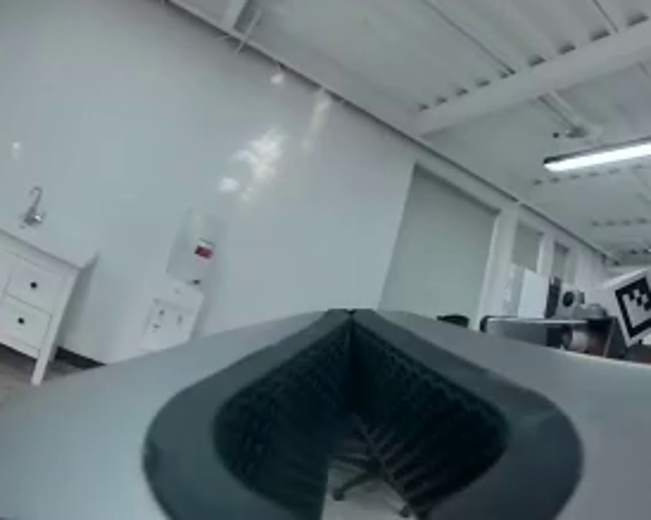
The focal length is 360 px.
Give the depth of pixel (x=359, y=108) relative to the camera.
=> 3.15 m.
Pixel (x=383, y=153) vs pixel (x=583, y=124): is the first one farther from the camera? (Y/N)
=> Y.
Which has more distance from the camera: pixel (x=27, y=146) or pixel (x=295, y=179)?
=> Pixel (x=295, y=179).
How far into the scene is pixel (x=367, y=224), counting from the camera?
=> 3.28 m.
